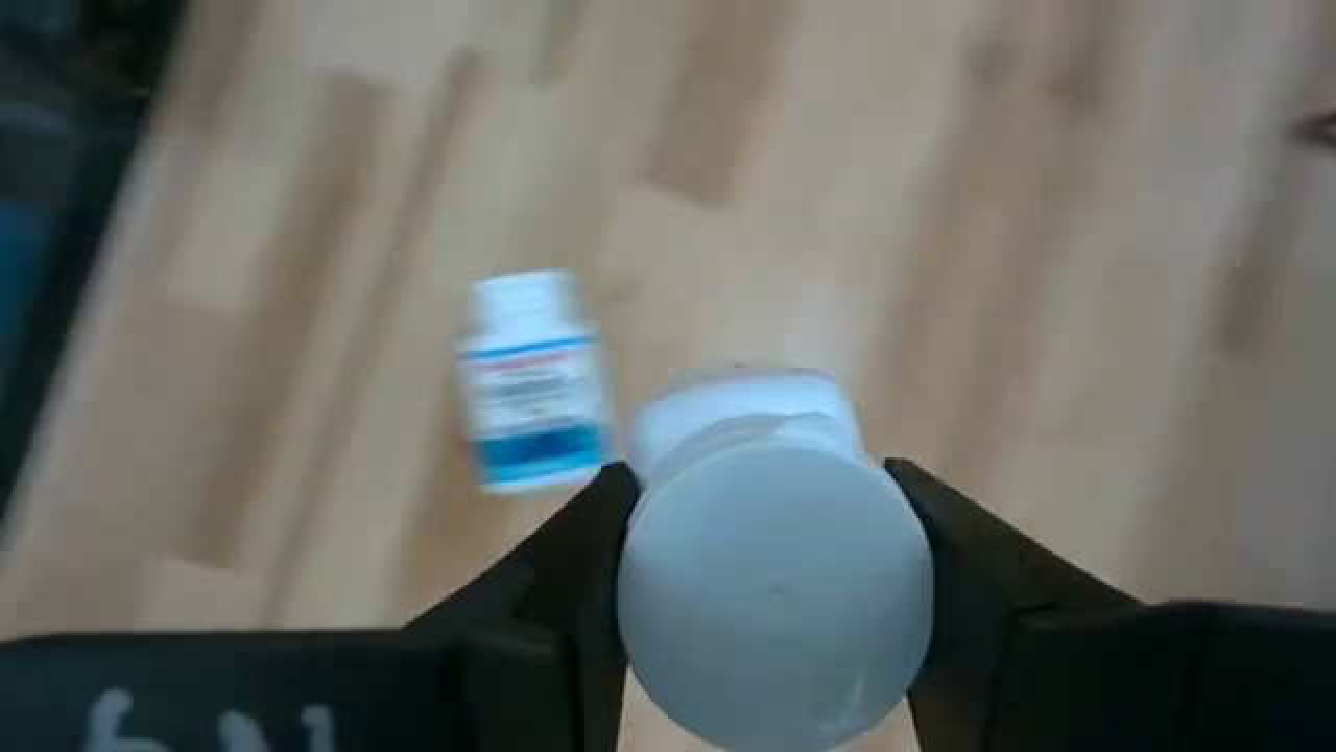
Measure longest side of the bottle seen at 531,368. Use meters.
0.081
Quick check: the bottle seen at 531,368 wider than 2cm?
yes
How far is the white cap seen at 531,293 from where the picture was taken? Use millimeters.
258
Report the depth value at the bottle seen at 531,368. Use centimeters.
25.7
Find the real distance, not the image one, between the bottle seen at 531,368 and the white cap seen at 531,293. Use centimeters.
2.9
